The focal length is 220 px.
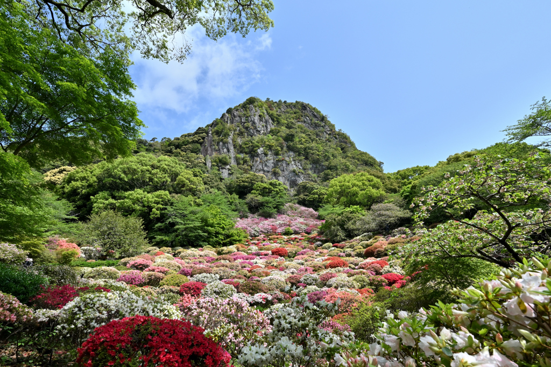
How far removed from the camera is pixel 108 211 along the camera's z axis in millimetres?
16344

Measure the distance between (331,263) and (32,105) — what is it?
11820 millimetres

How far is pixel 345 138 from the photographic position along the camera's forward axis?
70000 mm

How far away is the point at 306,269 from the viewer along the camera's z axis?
35.5 feet

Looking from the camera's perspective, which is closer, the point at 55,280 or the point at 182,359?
the point at 182,359

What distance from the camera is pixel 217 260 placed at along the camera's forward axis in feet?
44.5

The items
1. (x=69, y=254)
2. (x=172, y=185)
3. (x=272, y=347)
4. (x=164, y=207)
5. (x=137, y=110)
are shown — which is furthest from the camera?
(x=172, y=185)

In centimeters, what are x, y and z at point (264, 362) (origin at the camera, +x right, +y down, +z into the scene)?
(-11, 171, 213)

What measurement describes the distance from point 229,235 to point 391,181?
2407 cm

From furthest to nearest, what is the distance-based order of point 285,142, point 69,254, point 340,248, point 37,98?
1. point 285,142
2. point 340,248
3. point 69,254
4. point 37,98

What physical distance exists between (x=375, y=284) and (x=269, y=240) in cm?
1541

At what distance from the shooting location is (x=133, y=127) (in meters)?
7.99

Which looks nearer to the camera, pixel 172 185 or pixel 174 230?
pixel 174 230

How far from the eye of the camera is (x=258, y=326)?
355cm

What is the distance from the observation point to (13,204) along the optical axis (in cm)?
612

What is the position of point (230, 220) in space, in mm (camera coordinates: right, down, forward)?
(-4683, 3842, 23328)

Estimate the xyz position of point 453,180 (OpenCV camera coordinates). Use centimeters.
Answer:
(274, -5, 345)

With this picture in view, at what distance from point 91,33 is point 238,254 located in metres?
13.4

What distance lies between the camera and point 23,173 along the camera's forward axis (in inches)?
192

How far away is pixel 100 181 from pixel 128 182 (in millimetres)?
2481

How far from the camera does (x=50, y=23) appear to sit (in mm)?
7184

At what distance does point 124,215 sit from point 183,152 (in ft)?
78.4

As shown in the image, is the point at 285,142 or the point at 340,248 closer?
the point at 340,248
